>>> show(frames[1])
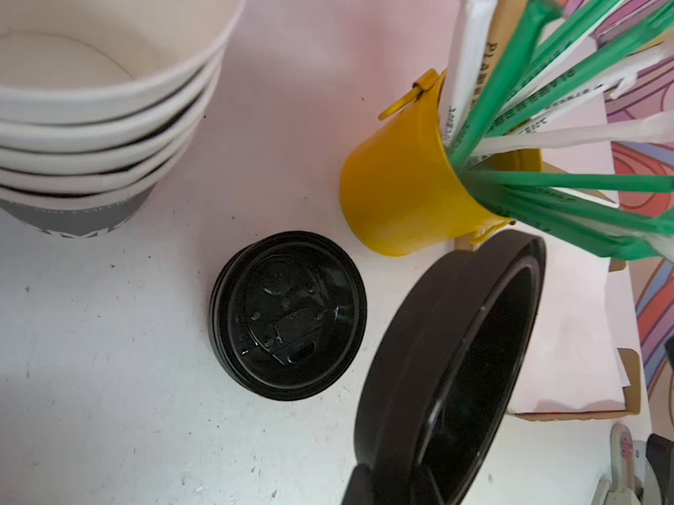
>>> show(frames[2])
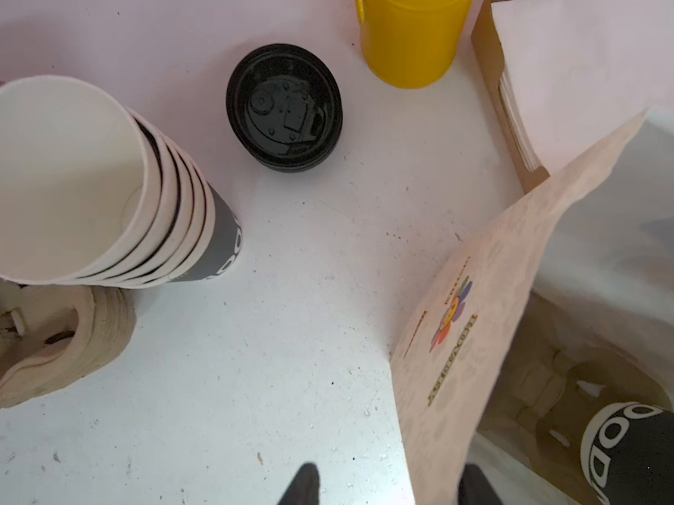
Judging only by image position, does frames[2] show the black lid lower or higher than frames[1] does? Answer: higher
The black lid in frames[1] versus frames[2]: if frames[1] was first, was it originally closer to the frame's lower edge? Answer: yes
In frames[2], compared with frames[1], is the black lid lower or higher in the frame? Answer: higher
